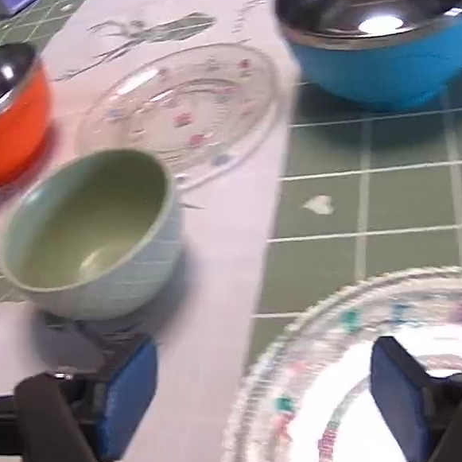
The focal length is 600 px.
The width of the green bowl is 95 millimeters.
The z-distance from the camera to the green bowl is 329 millimeters.
